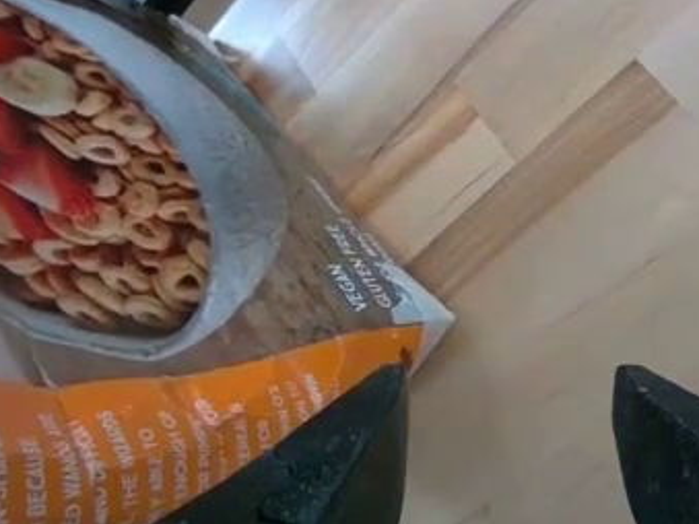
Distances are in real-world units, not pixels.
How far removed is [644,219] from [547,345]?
52 millimetres

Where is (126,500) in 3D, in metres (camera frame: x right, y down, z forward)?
(-0.042, 0.046, 0.134)

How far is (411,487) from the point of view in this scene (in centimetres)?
24.3

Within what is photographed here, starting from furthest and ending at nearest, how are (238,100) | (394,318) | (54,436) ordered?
(238,100)
(394,318)
(54,436)

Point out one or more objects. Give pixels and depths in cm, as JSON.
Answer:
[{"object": "orange cereal box", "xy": [36, 250], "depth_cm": 16.5}]

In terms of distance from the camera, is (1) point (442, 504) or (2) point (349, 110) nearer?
(1) point (442, 504)

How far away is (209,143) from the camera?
0.762 feet

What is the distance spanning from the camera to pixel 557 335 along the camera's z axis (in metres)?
0.216

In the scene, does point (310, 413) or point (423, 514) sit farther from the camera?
point (423, 514)

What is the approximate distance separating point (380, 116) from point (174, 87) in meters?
0.077

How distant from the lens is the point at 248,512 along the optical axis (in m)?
0.063

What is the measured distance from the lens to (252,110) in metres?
0.284

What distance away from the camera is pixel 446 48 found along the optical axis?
0.254 m

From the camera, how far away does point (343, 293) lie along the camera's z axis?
0.690 feet

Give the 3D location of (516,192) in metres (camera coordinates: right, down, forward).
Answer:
(0.059, -0.024, 0.231)

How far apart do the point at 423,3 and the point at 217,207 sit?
120 mm

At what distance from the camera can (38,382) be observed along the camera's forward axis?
135 millimetres

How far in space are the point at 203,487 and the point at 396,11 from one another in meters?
0.198
